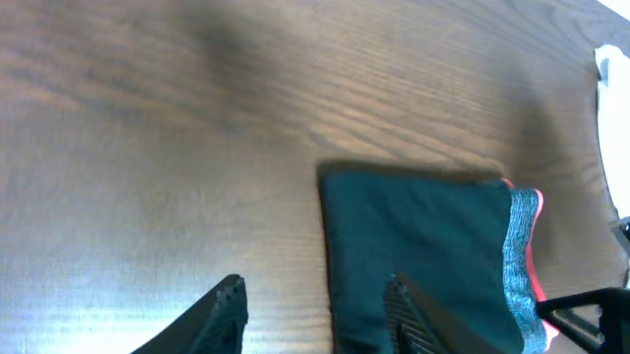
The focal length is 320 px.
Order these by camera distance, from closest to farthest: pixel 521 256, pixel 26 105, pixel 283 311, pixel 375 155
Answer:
pixel 26 105 < pixel 283 311 < pixel 375 155 < pixel 521 256

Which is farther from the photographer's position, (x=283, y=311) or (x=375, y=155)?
(x=375, y=155)

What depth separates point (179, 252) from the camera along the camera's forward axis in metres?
0.23

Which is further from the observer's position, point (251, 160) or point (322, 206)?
point (322, 206)

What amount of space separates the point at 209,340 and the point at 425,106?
1.113 ft

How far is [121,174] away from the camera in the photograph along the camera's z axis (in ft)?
0.73

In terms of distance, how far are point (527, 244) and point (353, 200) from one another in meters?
0.21

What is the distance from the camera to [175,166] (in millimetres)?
238

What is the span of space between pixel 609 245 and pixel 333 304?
477mm

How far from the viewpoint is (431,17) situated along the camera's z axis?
37.3cm

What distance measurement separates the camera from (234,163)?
0.843ft

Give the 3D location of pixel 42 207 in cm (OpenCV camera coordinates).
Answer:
(-17.5, 2.0, 20.2)

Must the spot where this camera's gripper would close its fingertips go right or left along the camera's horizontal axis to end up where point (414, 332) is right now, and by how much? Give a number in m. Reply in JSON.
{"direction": "right", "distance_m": 0.023}

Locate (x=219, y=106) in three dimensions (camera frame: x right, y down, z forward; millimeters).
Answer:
(-79, -57, 257)

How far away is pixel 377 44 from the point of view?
0.33 meters

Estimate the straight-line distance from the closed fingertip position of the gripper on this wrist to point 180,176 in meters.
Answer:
0.18

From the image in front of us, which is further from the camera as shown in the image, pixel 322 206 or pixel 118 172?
pixel 322 206

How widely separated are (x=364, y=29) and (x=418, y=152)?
14.1 centimetres

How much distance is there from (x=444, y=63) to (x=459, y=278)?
0.24 m

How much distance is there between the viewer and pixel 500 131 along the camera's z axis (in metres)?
0.40

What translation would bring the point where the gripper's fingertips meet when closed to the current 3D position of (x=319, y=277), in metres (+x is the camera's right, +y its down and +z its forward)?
(0.003, 0.053, 0.181)

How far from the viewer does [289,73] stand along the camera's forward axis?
0.942ft

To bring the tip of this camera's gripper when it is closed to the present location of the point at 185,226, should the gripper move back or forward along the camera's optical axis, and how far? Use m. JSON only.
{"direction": "forward", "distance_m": 0.141}

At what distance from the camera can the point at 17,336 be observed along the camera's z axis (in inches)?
7.49

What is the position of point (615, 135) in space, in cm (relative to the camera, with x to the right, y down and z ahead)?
(48.4, -6.9, 51.4)

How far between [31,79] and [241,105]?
0.14m

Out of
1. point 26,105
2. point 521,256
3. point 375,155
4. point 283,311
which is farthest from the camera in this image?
point 521,256
